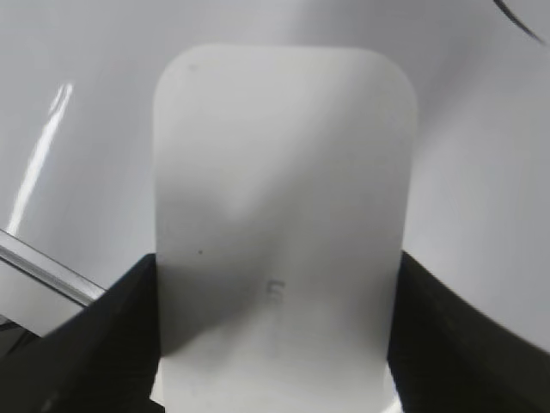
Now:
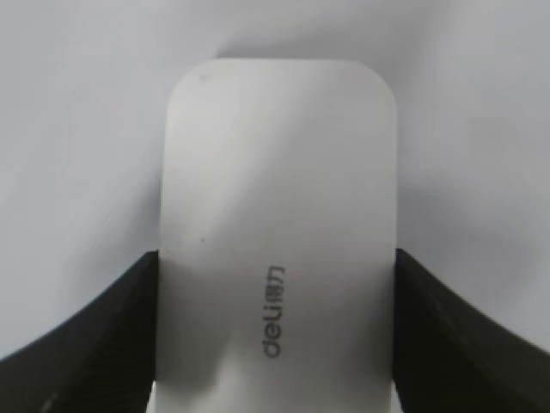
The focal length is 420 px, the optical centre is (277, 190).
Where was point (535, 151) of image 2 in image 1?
out of view
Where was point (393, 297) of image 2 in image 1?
on the gripper
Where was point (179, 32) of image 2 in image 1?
out of view
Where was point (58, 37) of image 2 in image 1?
out of view
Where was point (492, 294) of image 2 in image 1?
out of view
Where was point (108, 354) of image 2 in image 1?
on the gripper
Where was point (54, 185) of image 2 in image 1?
out of view
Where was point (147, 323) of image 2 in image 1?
on the gripper
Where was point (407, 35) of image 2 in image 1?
out of view
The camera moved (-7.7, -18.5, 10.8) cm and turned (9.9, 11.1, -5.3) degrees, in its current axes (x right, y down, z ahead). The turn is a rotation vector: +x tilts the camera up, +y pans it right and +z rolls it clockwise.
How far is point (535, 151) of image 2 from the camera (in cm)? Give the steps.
Match in image 1: out of view, so can't triangulate
Estimated depth ≈ 14.4 cm
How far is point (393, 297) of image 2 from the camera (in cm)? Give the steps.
Match in image 1: it moves with the camera, so can't triangulate
Estimated depth ≈ 10.6 cm
